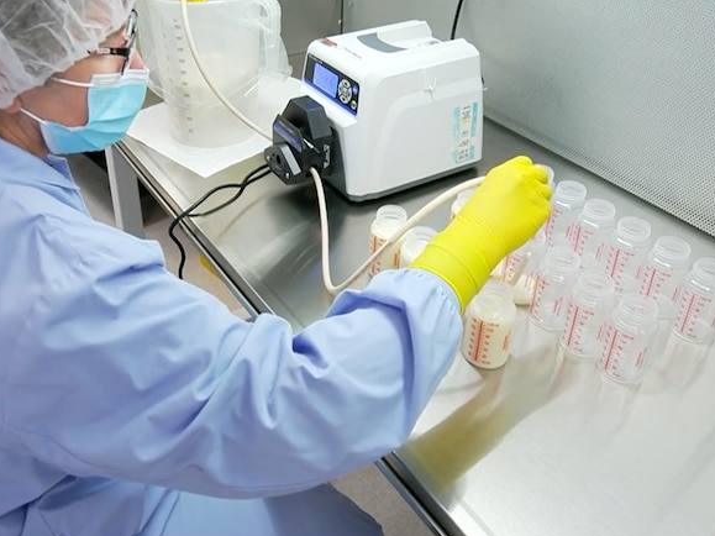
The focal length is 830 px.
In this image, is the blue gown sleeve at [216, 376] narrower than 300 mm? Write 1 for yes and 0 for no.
1

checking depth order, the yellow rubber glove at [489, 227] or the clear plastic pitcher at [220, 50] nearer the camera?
Looks like the yellow rubber glove.

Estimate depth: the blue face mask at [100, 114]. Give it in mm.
It's roughly 871 mm from the lens.

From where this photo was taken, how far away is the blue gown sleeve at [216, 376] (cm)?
The camera is 71.6 cm from the blue gown sleeve at [216, 376].

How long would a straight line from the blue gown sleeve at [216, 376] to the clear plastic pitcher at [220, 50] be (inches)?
They're about 26.8 in apart.

